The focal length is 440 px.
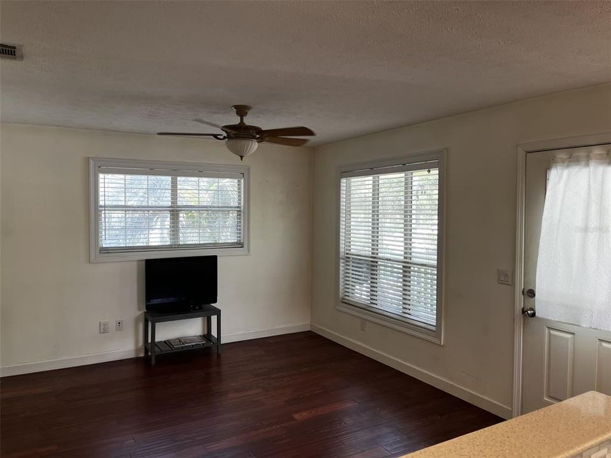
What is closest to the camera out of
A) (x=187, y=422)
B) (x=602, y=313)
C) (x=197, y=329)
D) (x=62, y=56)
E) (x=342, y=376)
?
(x=62, y=56)

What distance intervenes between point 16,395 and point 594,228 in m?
4.69

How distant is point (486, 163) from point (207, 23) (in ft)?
8.33

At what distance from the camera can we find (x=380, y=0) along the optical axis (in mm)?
1700

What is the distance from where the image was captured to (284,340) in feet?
18.1

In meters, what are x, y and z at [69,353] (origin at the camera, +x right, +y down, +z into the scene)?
(-2.43, 1.28, 4.52)

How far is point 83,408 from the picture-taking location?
3.59m

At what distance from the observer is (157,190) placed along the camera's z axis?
4910 millimetres

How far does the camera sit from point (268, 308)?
5.65 metres

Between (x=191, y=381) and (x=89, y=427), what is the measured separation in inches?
40.5

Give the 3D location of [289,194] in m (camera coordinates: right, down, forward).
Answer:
(-0.20, -0.44, 5.72)

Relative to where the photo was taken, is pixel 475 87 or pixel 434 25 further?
pixel 475 87

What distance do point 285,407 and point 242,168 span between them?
2.86 meters

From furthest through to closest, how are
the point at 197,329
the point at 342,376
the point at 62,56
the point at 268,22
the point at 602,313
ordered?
the point at 197,329 → the point at 342,376 → the point at 602,313 → the point at 62,56 → the point at 268,22

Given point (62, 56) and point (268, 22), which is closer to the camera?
point (268, 22)

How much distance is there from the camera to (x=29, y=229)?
14.1ft

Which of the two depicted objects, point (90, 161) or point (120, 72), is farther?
point (90, 161)

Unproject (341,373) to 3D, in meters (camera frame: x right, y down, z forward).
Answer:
(0.36, 1.45, 4.39)

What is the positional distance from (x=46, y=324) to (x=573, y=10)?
4.88 m

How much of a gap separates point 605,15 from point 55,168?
4.56 m

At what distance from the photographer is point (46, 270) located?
14.4 feet

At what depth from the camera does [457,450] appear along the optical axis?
45.9 inches

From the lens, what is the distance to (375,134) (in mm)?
4711
